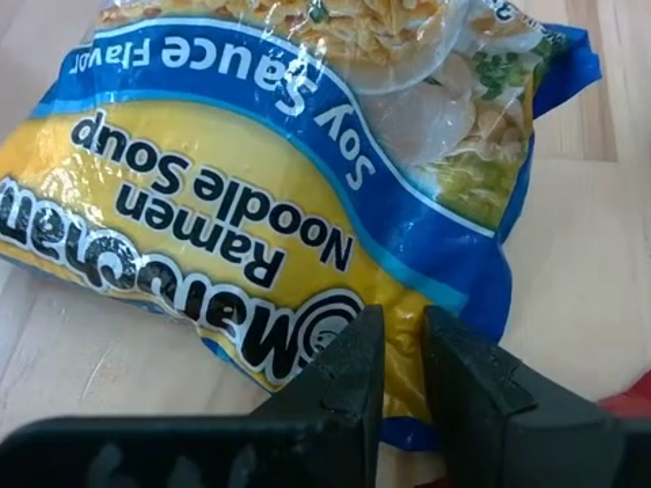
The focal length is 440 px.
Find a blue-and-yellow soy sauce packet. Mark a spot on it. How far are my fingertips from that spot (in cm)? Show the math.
Where the fingertips would meet: pixel (404, 325), depth ≈ 11.0 cm
Blue-and-yellow soy sauce packet: pixel (265, 176), depth ≈ 8.7 cm
Forward = object depth - fingertip depth = 8.7 - 11.0 = -2.3 cm
Right of the fingertips ≈ -3.0 cm
Down from the fingertips ≈ -3.3 cm
Straight-line distance = √(forward² + right² + down²) = √((-2.3)² + (-3.0)² + (-3.3)²) = 5.0 cm
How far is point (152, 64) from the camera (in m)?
0.09
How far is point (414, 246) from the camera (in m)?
0.10
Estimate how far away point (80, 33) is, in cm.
15.8
